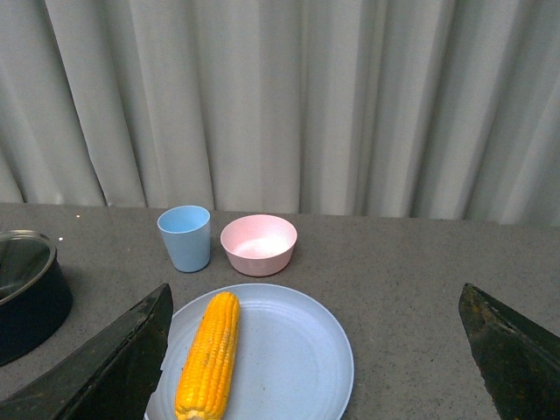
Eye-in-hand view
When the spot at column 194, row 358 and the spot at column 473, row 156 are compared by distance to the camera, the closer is the spot at column 194, row 358.
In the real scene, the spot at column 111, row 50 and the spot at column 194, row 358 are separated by 52.0 centimetres, point to point.
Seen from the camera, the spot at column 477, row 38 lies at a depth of 53.5 centimetres.
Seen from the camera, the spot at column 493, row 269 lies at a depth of 54.8 centimetres.
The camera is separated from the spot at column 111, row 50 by 58.1 centimetres.
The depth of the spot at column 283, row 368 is 39.1 centimetres.
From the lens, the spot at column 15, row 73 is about 57.8 centimetres away.
